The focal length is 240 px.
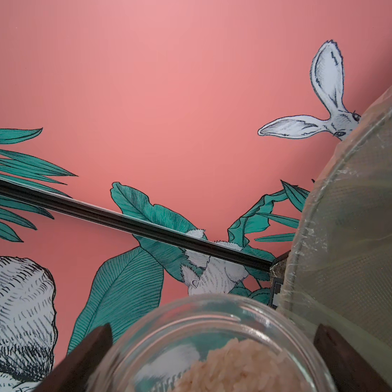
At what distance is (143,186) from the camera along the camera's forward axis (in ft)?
2.056

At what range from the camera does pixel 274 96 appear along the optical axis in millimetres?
377

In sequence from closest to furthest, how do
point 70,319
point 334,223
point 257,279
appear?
point 334,223 < point 70,319 < point 257,279

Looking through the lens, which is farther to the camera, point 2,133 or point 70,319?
point 70,319

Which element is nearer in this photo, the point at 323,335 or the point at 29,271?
the point at 323,335

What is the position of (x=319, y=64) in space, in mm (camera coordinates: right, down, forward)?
(175, -173, 329)

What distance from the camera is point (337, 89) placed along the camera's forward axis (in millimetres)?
348

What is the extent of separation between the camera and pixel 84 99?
460mm

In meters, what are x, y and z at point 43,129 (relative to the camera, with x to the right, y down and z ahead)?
(-0.328, -0.134, 0.539)

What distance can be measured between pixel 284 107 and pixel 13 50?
0.457 m

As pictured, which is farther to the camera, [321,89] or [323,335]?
[321,89]

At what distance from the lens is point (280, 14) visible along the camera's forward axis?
0.299 m

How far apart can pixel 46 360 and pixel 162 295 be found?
292 millimetres

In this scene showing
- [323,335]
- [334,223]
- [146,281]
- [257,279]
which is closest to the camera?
[323,335]

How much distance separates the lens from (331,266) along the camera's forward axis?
0.712 ft

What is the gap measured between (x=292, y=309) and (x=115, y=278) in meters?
0.581

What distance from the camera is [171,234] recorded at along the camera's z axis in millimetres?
772

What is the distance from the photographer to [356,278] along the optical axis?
21.5 centimetres

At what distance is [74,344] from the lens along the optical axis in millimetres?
587

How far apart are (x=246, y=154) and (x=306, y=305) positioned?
319mm

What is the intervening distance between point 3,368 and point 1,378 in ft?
0.060

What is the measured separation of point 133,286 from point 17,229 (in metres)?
0.342

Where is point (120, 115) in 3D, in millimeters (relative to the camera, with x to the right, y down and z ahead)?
(-143, -144, 473)
